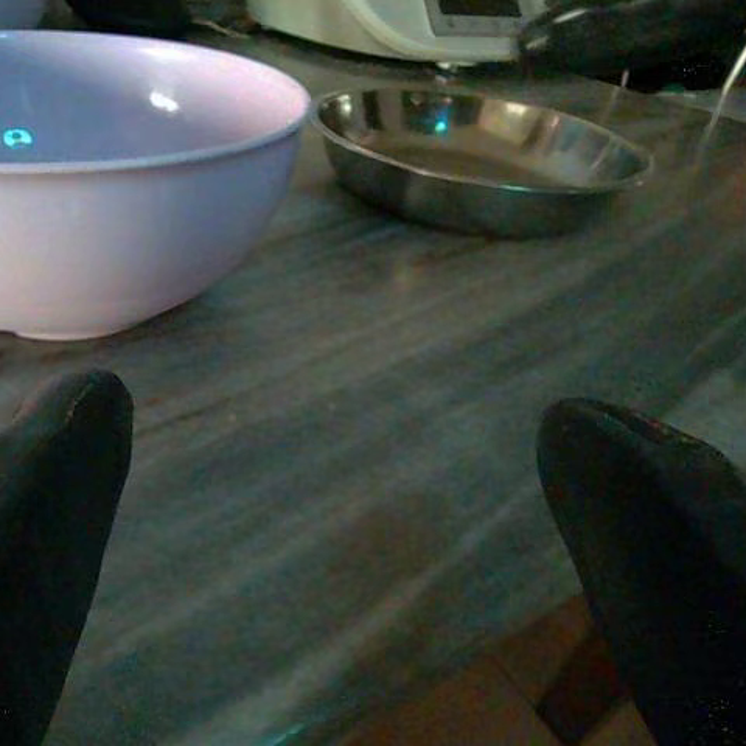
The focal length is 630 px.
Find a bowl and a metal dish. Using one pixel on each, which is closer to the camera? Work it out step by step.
Bowl: at (42, 185), depth ≈ 13.2 cm
Metal dish: at (474, 163), depth ≈ 35.2 cm
Depths: 13.2 < 35.2
Closer to the camera: bowl
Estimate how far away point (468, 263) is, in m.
0.265
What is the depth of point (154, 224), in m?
0.150
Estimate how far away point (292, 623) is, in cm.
12.7
